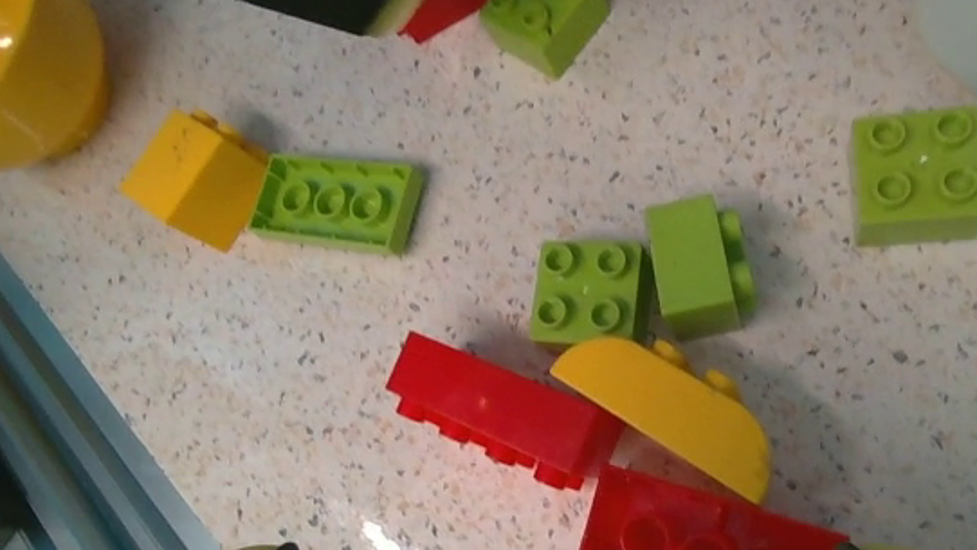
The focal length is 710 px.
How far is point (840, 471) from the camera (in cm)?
19.2
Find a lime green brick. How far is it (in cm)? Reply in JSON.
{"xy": [321, 202], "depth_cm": 25.9}
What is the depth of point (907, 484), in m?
0.186
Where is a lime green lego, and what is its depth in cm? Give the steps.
Pixel: (922, 190)
Opposite edges: (913, 114), (926, 239)
Size in the image = √((926 − 913)² + (239 − 114)²) = 126 px
Actual size ≈ 3.4 cm
Depth = focal length × actual size / size in the image = 710 × 3.4 / 126 = 19.2 cm
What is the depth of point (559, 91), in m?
0.252
